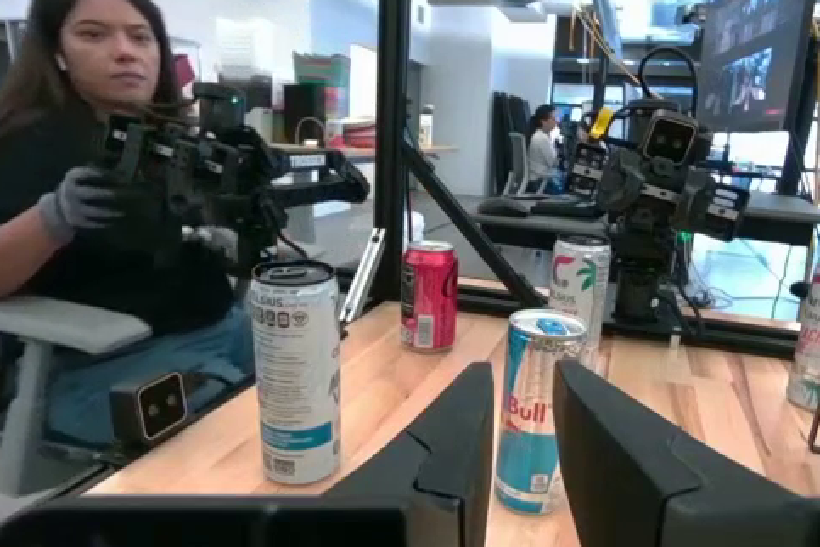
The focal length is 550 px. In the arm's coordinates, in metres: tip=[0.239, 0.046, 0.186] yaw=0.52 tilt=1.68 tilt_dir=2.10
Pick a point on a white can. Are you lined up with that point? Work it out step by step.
White can: at (576, 291)
Where the gripper would land if it went straight down: below the picture
Gap right in the picture ≈ 0.093 m
Gap up in the picture ≈ 0.420 m
Picture right, in the arm's axes = (cos(yaw), sin(yaw)) = (cos(0.52), sin(0.52)) = (0.868, 0.497)
Picture up, in the arm's axes = (-sin(yaw), cos(yaw)) = (-0.497, 0.868)
Move = gap right · picture right + gap up · picture up = 0.093 · (0.868, 0.497) + 0.420 · (-0.497, 0.868) = (-0.128, 0.411) m
New position = tip + move = (0.239, 0.046) + (-0.128, 0.411) = (0.111, 0.457) m
Length of the move = √((-0.128)² + 0.411²) = 0.430 m
Lined up (within 0.02 m)? 0.430 ≥ 0.02, so no
